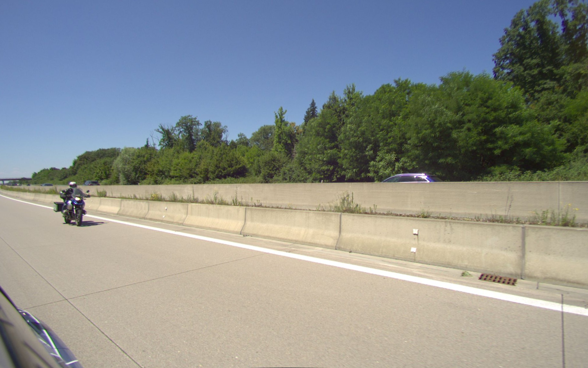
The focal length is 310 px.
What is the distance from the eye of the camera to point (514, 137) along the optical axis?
83.4 feet

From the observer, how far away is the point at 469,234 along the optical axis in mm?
5525

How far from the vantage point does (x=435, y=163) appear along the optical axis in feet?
97.4

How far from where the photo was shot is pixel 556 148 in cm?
2562

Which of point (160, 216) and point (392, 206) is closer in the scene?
point (392, 206)

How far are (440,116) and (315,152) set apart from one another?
13867 millimetres

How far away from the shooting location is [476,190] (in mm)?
7413

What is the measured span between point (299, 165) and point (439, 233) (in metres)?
38.4

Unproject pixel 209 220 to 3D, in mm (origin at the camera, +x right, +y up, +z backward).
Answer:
(-2825, -1303, -10853)

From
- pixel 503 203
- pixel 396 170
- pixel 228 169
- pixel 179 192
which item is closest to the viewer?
pixel 503 203

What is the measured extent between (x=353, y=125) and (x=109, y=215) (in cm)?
2380

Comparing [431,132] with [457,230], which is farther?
[431,132]

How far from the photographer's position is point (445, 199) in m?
7.89

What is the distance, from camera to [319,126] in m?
35.6

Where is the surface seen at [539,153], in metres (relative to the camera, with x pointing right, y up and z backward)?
(21.17, 2.43, -25.91)

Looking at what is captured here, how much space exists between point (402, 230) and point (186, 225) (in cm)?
815

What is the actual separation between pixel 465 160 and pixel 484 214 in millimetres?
23526

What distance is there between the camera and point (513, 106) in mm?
26739

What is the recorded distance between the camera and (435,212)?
8007 mm

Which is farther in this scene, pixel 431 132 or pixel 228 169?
pixel 228 169

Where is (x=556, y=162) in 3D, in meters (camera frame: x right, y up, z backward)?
(26.13, 1.98, -29.85)

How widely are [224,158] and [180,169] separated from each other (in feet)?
38.9

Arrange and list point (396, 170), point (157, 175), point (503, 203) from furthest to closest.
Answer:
1. point (157, 175)
2. point (396, 170)
3. point (503, 203)
